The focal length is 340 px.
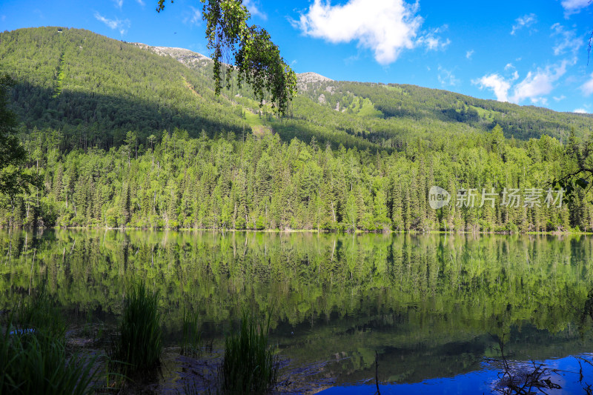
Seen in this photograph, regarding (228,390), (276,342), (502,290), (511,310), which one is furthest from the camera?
(502,290)

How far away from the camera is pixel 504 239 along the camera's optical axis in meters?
69.6

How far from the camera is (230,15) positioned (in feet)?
24.0

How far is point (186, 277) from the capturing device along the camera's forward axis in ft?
67.5

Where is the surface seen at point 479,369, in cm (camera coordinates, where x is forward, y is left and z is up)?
(861, -466, -439)

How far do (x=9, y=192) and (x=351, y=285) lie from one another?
23.8 metres

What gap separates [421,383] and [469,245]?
161 feet

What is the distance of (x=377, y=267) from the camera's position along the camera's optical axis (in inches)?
1057

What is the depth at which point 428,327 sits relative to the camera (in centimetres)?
1205

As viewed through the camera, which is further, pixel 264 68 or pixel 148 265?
pixel 148 265

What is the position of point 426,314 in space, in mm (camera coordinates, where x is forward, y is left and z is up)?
(13703, -5280, -4754)

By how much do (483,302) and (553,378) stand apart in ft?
27.0

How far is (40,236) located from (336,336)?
66.1 meters

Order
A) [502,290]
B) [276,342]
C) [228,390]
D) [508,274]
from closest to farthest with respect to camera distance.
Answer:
1. [228,390]
2. [276,342]
3. [502,290]
4. [508,274]

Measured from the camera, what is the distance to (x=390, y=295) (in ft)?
56.2

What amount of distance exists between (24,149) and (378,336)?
1119 inches

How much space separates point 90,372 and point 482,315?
13.6m

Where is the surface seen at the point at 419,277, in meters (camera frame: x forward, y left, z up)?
(22.06, -8.02, -5.23)

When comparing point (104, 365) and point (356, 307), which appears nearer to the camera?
point (104, 365)

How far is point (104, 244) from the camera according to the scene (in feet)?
145

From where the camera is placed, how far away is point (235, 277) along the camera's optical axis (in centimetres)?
2088

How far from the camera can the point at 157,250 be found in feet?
123

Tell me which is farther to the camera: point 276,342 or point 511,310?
point 511,310
